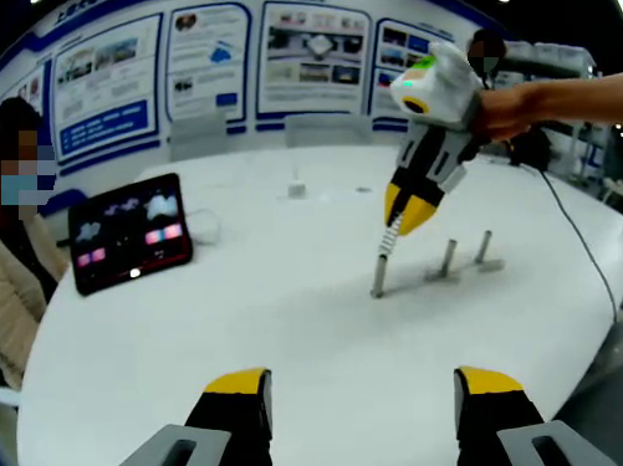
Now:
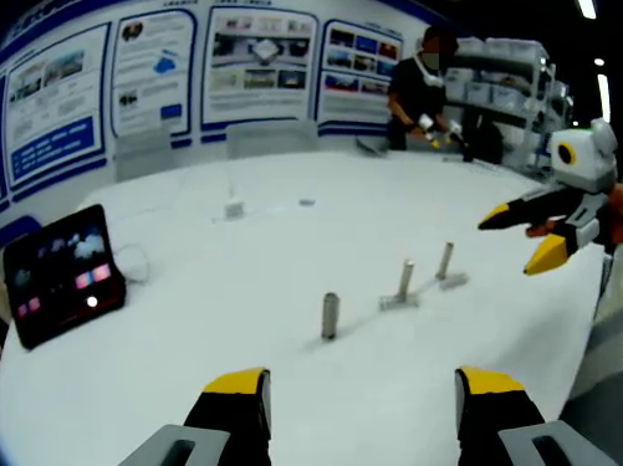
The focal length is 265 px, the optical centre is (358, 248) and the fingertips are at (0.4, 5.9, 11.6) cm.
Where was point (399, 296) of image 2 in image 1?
[442, 272]
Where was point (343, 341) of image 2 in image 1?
[390, 301]
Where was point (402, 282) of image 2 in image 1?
[445, 258]
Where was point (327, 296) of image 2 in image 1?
[380, 257]
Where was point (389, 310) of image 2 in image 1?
[432, 282]
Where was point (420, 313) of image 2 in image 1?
[459, 288]
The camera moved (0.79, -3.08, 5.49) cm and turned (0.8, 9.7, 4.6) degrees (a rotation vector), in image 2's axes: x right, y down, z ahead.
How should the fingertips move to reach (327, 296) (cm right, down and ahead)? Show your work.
In image 1: (380, 257)
Lens distortion: small
Corrected for the turn = (380, 257) rotated by (-0.8, -9.7, -4.6) degrees = (336, 261)
Disparity in y = 261 − 296 = -35 px
Pixels from centre = 261 − 248 = 13 px
Depth = (focal length × move down − pixels from centre × move ahead) / disparity = (265 × (-3.08) − 13 × 5.49) / (-35) = (-816.2 − 71.37) / (-35) = -887.57 / (-35) = 25.4 cm
Right of the camera = (x − centre x) × depth / focal length = (327 − 358) × 25.4 / 265 = -3.0 cm
Down from the camera = (y − centre y) × depth / focal length = (296 − 248) × 25.4 / 265 = 4.6 cm
Offset = (right, down, depth) − fingertips = (-3.0, 4.6, 25.4) − (0.4, 5.9, 11.6) = (-3.4, -1.3, 13.8) cm
Would the fingertips close on that exact spot? no
